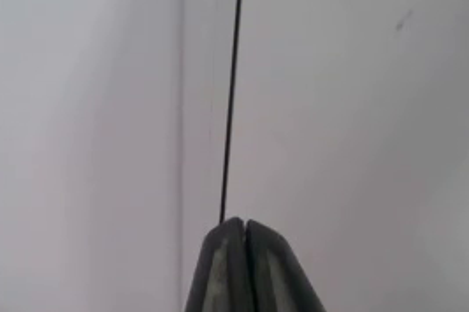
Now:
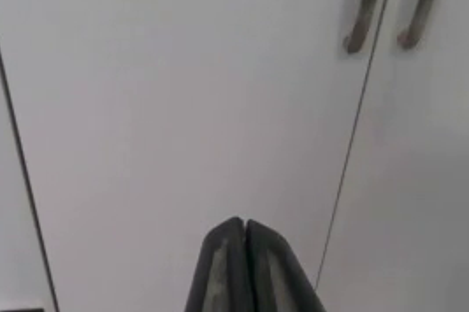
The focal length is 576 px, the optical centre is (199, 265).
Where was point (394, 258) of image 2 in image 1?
out of view
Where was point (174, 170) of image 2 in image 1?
[359, 254]
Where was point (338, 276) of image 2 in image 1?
out of view
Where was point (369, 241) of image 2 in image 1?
out of view
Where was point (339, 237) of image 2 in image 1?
out of view
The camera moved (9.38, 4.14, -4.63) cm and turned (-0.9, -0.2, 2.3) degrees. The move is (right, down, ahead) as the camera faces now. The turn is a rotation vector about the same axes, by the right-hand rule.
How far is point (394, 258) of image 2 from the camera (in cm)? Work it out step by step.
Match in image 1: out of view, so can't triangulate
Depth by eye ≈ 41.9 cm
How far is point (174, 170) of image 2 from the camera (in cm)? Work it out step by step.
Match in image 1: (359, 254)
Lens distortion: small
Corrected for the turn = (359, 254) rotated by (0.9, 0.2, -2.3) degrees = (360, 238)
Parallax in x = 360 - 174 = 186 px
Pixels from centre = 360 - 199 = 161 px
Depth = (focal length · move right - pixels from centre · move ahead) / parallax = (576 · 9.38 - 161 · (-4.63)) / 186 = (5402.88 - (-745.43)) / 186 = 6148.31 / 186 = 33.1 cm
